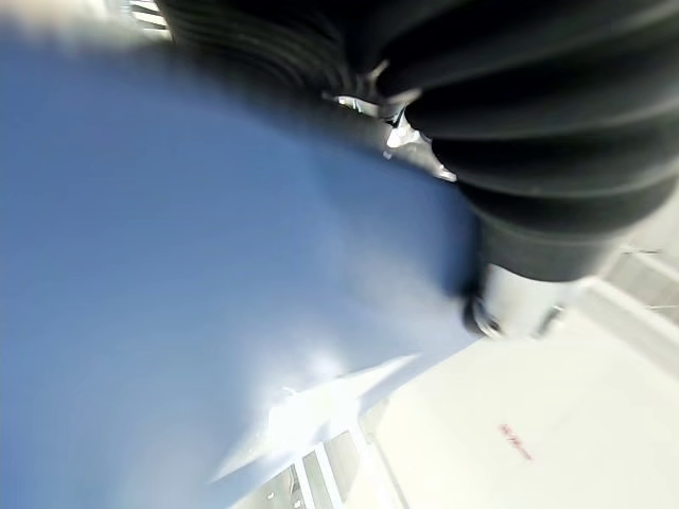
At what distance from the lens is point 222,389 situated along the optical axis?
96 millimetres

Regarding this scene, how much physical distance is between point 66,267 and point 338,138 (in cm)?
5.3

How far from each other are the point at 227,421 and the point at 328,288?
59 mm

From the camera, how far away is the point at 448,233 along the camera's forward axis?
9.3 centimetres

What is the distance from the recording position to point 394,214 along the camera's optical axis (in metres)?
0.081

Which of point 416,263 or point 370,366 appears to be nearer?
point 416,263

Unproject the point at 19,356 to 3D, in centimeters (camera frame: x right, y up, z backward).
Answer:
(-6.1, -1.6, -6.1)

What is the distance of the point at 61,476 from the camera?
0.287 ft

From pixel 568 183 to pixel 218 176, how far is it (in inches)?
2.44

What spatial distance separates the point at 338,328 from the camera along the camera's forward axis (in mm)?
101

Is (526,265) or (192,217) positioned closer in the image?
(192,217)

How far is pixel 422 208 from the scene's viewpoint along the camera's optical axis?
0.083 metres

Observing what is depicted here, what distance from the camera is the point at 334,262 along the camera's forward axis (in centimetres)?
8.3

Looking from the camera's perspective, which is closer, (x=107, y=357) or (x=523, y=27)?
(x=523, y=27)

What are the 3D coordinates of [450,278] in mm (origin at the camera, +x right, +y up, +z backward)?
(35, -1, -110)

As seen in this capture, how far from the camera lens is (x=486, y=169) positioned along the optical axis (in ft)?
0.209

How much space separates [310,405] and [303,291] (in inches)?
2.62
